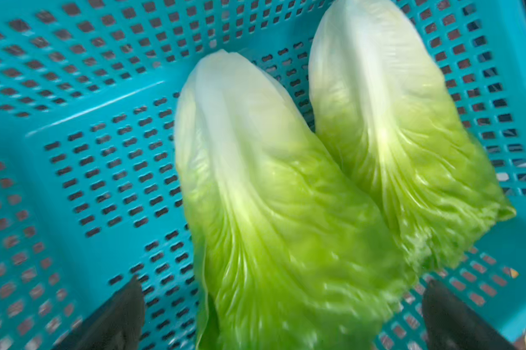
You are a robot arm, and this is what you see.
Input: Relative to the gripper's current aim, how far over and up or down is the teal basket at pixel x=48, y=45?
[A] 11.7 cm left, 6.2 cm down [B] 11.7 cm left, 6.2 cm up [C] 11.7 cm right, 6.2 cm up [D] 11.7 cm right, 6.2 cm down
Output: B
Input: Determine the axial distance between the fingertips and the teal basket.
[A] 5.5 cm [B] 11.7 cm [C] 3.7 cm [D] 8.0 cm
Output: D
